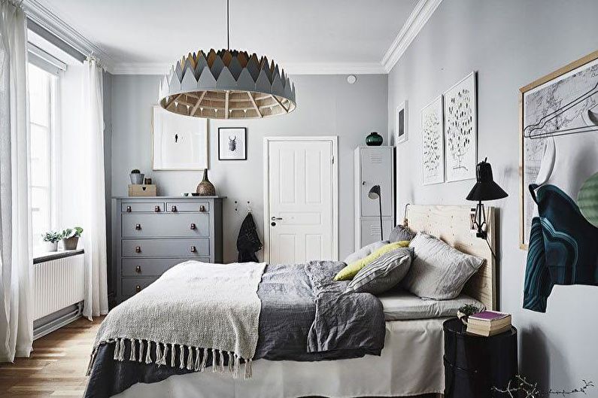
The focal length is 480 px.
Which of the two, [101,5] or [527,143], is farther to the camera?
[101,5]

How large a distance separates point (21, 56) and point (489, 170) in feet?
11.4

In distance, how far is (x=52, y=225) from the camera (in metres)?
4.83

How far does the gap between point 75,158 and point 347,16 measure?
3058 millimetres

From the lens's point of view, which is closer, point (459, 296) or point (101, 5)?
point (459, 296)

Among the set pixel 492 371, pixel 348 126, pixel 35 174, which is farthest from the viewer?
pixel 348 126

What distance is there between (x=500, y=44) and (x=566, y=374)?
67.9 inches

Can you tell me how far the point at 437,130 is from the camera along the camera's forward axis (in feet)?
12.3

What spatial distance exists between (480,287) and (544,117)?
1109 millimetres

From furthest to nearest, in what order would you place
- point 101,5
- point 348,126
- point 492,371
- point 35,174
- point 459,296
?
1. point 348,126
2. point 35,174
3. point 101,5
4. point 459,296
5. point 492,371

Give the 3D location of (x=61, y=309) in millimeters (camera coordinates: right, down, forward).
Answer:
(-2240, 1042, 4527)

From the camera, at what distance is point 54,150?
192 inches

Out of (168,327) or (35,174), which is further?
(35,174)

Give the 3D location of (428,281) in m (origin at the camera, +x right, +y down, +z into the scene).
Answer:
(0.76, 0.48, 2.84)

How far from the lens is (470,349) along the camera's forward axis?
2.20 metres

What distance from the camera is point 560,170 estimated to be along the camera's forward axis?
6.74 feet

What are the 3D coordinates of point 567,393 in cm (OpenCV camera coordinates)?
(113, 82, 202)

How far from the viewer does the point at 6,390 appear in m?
3.01

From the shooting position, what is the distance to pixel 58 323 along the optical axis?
448 cm

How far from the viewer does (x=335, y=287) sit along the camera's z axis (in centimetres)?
301

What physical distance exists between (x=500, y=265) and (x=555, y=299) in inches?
21.7

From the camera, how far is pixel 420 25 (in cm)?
420

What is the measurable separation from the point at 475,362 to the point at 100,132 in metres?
4.31
